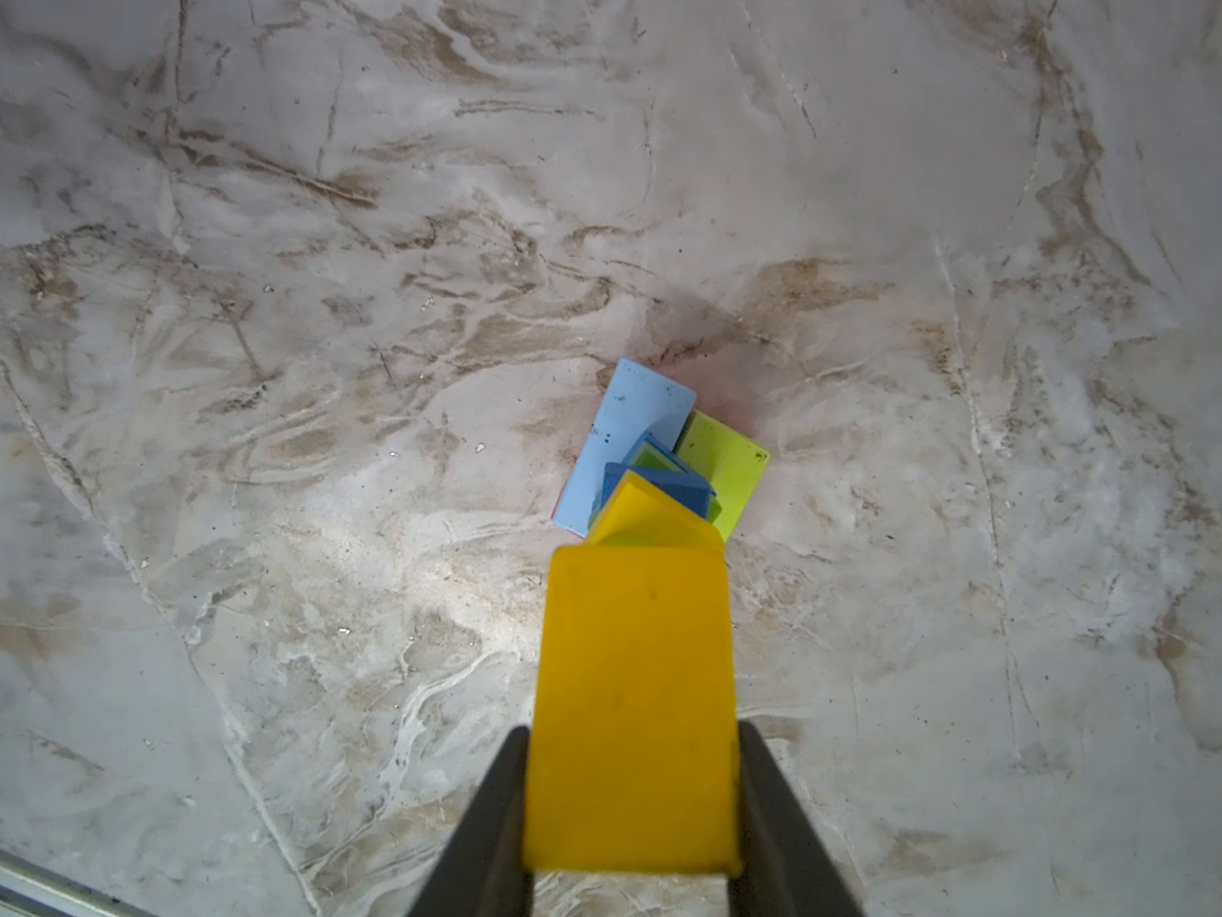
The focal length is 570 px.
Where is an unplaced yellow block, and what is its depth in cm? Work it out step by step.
Position in the image: (636, 753)
Endpoints: (536, 708), (735, 712)
Apparent span = √((735 − 536)² + (712 − 708)²) = 199 px
True span ≈ 2.9 cm
Depth = focal length × true span / apparent span = 570 × 2.9 / 199 = 8.3 cm
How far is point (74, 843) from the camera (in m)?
0.269
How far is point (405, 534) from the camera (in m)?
0.249
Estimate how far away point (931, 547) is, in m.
0.253
